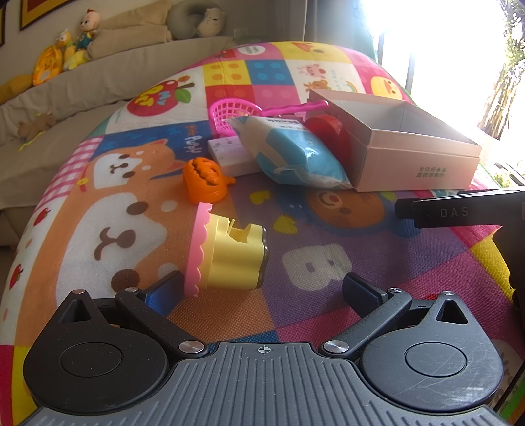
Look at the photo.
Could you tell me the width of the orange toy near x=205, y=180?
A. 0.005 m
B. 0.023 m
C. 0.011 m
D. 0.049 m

D

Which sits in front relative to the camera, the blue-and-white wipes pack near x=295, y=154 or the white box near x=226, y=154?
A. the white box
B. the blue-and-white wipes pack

B

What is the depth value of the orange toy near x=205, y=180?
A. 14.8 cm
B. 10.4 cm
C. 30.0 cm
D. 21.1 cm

D

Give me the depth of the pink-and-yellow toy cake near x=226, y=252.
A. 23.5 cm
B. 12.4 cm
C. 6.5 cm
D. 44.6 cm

B

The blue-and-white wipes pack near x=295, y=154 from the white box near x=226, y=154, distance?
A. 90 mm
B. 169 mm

A

